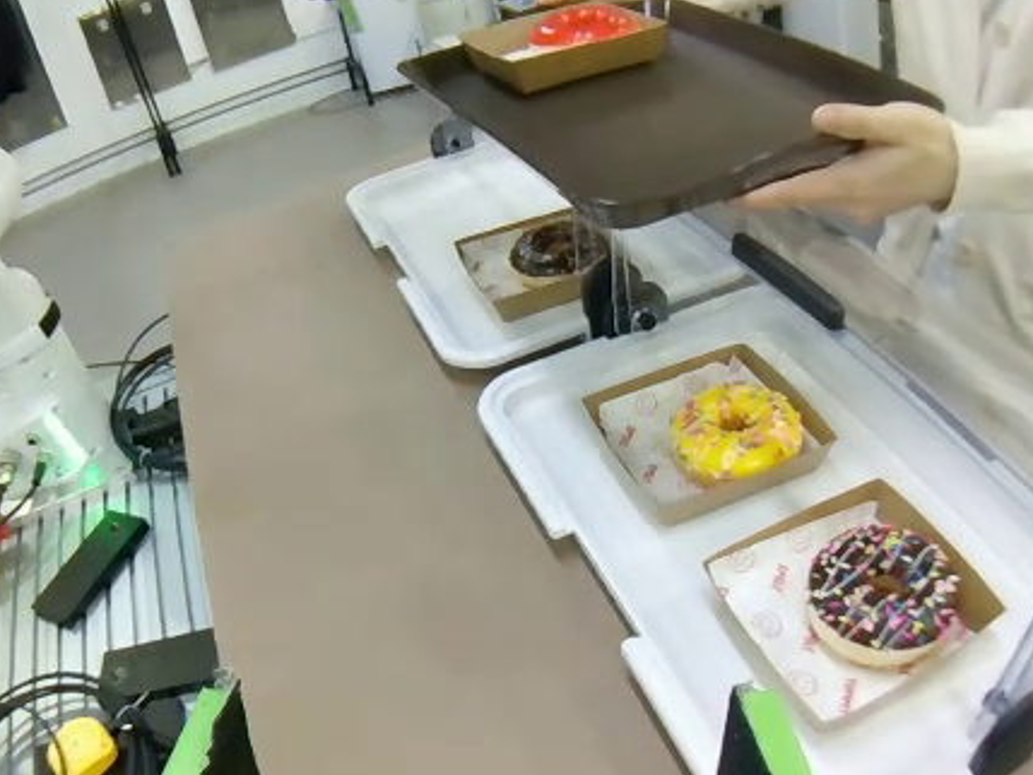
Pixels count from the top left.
In top-left-origin pixel coordinates, is the y of the yellow donut seen at (738,429) minus the y of the sprinkled donut seen at (882,581) positive or negative?
negative

If the camera were level and pointing due north, would the yellow donut seen at (738,429) be toward the west or east?
east

